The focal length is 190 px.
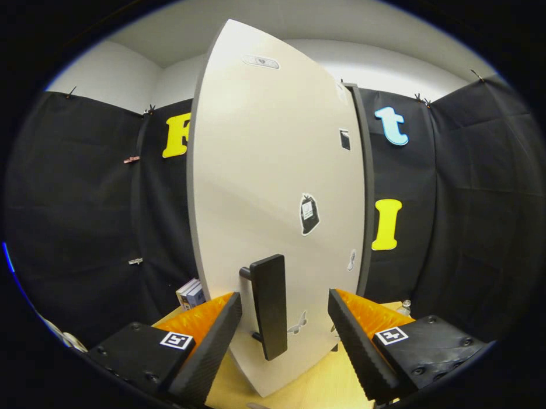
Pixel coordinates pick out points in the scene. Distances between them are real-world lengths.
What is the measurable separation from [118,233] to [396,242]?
4.879ft

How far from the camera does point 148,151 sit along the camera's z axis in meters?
0.922

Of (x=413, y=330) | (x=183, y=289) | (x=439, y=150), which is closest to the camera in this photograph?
(x=413, y=330)

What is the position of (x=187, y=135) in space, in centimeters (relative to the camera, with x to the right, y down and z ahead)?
(-45.5, -42.3, 87.9)

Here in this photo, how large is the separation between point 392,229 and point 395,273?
0.294m

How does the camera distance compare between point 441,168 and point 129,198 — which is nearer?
point 441,168

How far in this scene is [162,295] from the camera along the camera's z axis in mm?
917

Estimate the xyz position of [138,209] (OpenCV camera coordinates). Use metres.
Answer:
(-0.782, 0.019, 0.910)

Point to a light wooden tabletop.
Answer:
(307, 387)

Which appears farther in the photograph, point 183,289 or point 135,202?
point 135,202

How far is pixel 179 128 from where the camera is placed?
34.78 inches

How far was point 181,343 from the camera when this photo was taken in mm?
58

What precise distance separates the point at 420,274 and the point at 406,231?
13.47 inches

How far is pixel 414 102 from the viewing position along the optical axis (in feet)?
2.391

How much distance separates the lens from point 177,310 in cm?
72.4

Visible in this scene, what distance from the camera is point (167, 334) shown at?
0.064 meters

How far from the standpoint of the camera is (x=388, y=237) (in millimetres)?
821

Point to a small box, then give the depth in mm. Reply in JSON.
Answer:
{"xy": [191, 294], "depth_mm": 558}

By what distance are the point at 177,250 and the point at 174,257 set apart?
0.059 m
